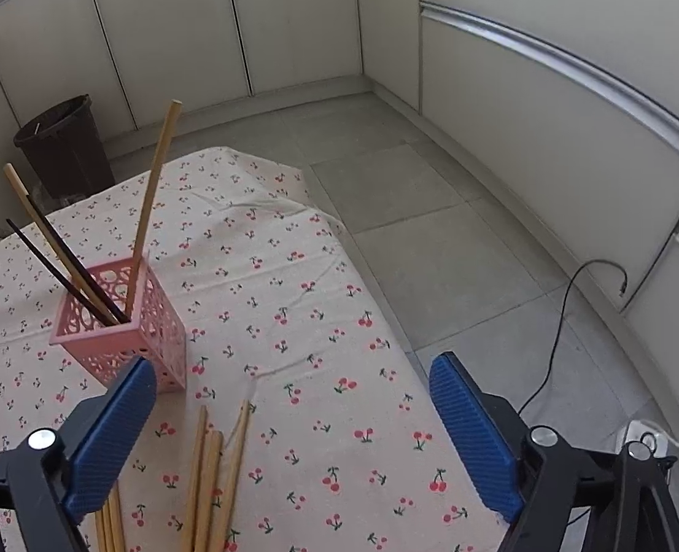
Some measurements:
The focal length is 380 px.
**Question:** depth from camera for the holder near (129, 327)
**Answer:** 21.5 cm

**Question:** How far into the scene is the point at (438, 345), counting from the camera?
**Answer:** 60.8 cm

**Question:** Give me the depth of the point at (380, 348).
**Answer:** 31.5 cm

**Question:** Identify whichever of the point at (444, 347) and the point at (232, 326) lies farther from the camera.
**Answer:** The point at (444, 347)

**Question:** Work out how far the holder near (129, 327) is from the point at (232, 326).
**Answer:** 12.7 cm

**Question:** Distance of the point at (30, 56) from the lens?
**Answer:** 70.7 cm

**Question:** How far would I have to move to get from the point at (608, 203) to the point at (444, 347) in a straight line?
**Answer:** 36.4 cm

